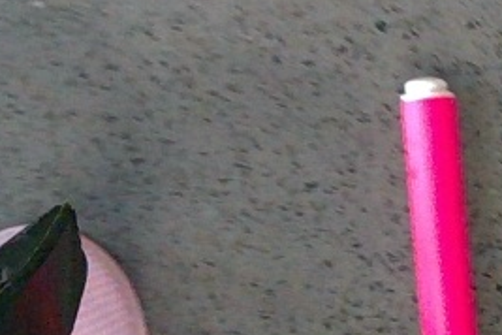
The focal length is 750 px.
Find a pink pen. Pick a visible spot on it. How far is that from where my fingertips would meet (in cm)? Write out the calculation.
Where the fingertips would meet: at (377, 232), depth ≈ 10.0 cm
Pink pen: at (427, 102), depth ≈ 21.6 cm
Ahead = object depth − fingertip depth = 21.6 − 10.0 = 11.6 cm
Right of the fingertips ≈ 2.4 cm
Down from the fingertips ≈ -1.1 cm
Straight-line distance = √(ahead² + right² + down²) = √(11.6² + 2.4² + (-1.1)²) = 11.9 cm
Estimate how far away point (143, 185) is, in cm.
25.0
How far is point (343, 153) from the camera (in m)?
0.234
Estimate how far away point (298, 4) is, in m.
0.243
